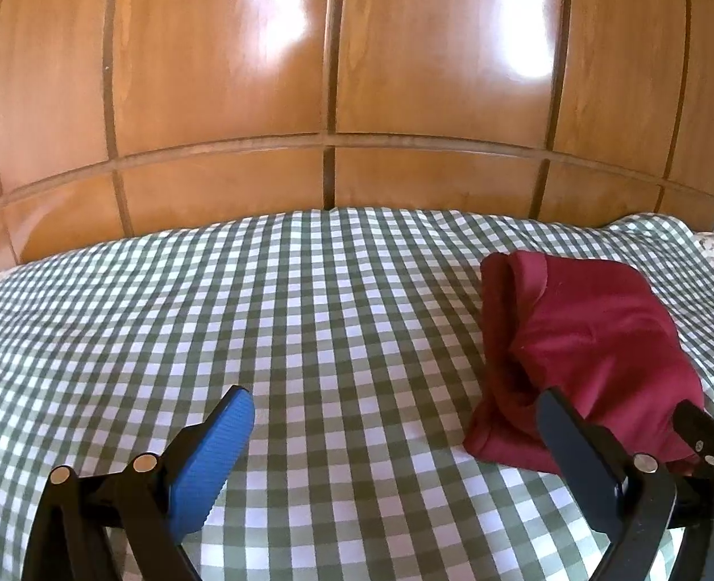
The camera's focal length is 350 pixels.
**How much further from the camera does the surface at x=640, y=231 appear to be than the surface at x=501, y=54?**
4.6 inches

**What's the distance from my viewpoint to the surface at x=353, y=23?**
16.3 inches

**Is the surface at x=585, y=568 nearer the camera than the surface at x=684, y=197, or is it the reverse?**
the surface at x=585, y=568

